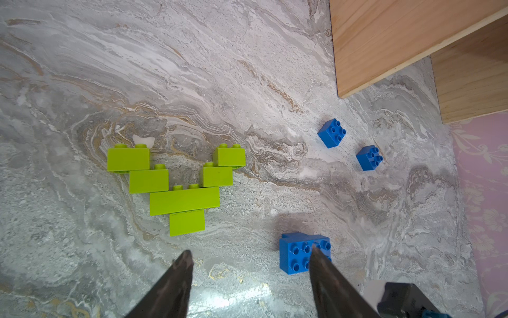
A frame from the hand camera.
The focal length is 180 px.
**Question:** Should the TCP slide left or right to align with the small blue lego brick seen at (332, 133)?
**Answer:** Right, I think.

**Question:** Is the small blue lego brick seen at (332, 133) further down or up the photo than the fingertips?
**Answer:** In the photo, the small blue lego brick seen at (332, 133) appears further up.

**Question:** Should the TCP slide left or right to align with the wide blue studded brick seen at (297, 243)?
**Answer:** Right, I think.

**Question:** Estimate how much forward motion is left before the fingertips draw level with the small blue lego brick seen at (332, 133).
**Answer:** 20.1cm from the fingertips.

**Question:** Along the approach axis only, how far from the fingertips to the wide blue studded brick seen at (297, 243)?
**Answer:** Around 8.0cm to go.

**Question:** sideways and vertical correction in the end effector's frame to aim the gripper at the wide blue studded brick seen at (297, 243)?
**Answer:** Go 5.2cm right and 9.0cm down.

